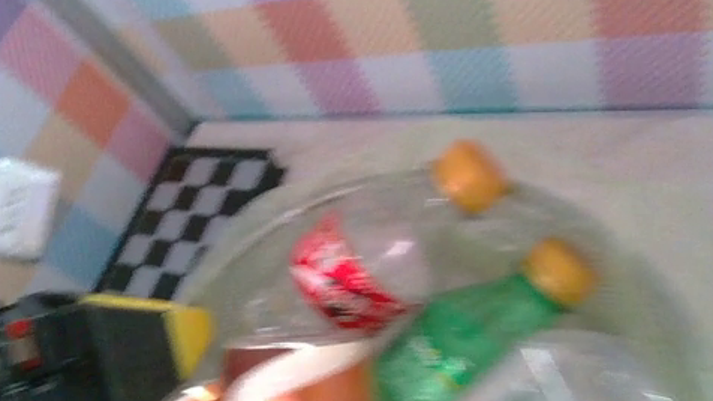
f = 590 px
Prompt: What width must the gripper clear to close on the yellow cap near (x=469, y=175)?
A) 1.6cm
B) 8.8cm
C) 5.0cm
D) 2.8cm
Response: D) 2.8cm

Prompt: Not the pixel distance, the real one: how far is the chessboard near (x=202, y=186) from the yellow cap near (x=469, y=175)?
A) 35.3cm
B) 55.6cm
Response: B) 55.6cm

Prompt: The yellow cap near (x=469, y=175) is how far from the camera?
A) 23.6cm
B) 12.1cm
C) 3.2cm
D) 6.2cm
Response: A) 23.6cm

